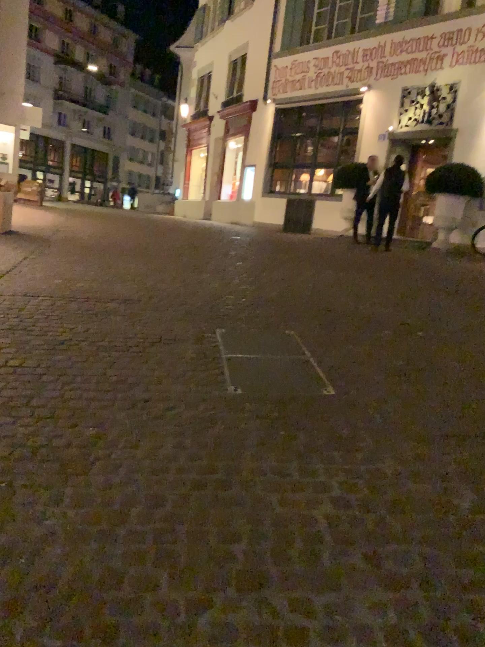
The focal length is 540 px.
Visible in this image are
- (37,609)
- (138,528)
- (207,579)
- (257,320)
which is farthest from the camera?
(257,320)

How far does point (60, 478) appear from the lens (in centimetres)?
220

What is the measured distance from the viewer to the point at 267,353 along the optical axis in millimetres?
3775

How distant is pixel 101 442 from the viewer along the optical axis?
8.16ft

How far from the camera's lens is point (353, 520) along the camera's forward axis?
204 centimetres

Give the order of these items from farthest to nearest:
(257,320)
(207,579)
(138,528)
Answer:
(257,320), (138,528), (207,579)

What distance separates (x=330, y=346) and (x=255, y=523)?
2.19 metres

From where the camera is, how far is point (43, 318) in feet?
13.9

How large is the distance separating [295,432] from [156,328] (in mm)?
1797

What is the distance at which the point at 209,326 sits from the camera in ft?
14.2

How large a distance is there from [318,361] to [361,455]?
4.01ft

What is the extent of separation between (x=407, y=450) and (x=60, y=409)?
5.74 feet

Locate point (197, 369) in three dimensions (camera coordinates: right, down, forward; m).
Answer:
(-0.28, 0.33, 3.41)

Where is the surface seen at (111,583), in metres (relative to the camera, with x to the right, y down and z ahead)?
(-0.41, 0.83, 1.67)

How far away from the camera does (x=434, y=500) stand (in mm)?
2203

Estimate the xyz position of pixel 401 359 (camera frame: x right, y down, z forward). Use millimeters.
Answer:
(1144, 304, 3844)

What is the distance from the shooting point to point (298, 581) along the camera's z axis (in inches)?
67.8

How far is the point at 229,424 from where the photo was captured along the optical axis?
274 centimetres

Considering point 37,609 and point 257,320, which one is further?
point 257,320

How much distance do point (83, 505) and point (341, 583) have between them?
979 millimetres

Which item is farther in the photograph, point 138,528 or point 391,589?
point 138,528

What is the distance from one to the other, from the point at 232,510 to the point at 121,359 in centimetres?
169
